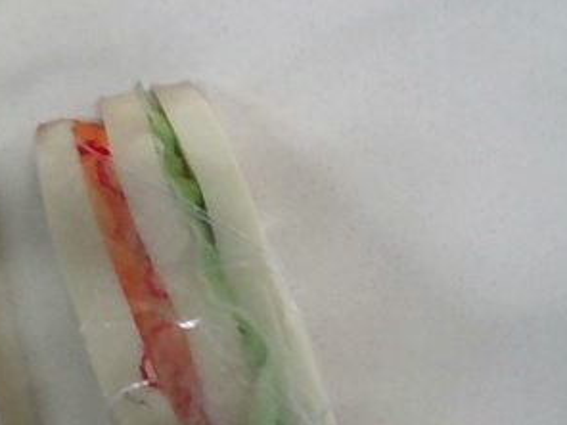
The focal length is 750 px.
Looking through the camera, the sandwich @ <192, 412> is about 14.7 cm away.
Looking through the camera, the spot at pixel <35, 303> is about 22.2 cm away.
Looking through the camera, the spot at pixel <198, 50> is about 20.9 cm away.
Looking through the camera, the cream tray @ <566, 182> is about 22.4 cm away.
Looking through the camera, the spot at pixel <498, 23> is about 21.3 cm away.
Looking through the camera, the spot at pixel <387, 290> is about 22.8 cm away.
